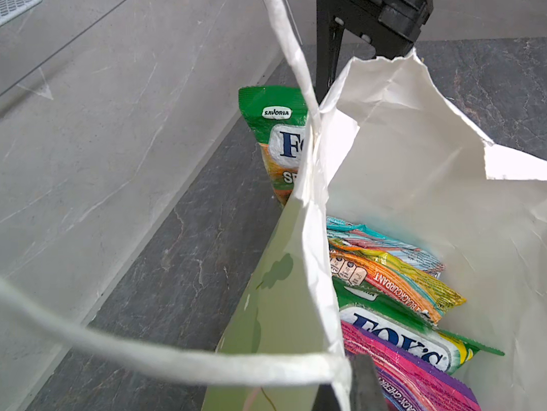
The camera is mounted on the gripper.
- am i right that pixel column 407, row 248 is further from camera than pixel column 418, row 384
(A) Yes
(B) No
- (A)
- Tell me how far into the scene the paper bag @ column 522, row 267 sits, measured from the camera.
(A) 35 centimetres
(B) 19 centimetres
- (B)
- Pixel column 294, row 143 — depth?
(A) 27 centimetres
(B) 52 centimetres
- (A)
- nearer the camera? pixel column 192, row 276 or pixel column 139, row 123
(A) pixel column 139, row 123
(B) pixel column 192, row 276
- (B)
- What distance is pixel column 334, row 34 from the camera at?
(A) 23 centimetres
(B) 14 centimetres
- (A)
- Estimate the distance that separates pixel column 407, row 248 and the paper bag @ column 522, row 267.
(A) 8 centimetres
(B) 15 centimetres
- (A)
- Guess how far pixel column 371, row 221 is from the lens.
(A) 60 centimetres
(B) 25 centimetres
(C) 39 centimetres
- (B)
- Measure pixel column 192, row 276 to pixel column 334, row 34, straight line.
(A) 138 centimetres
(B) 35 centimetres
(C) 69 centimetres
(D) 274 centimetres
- (B)
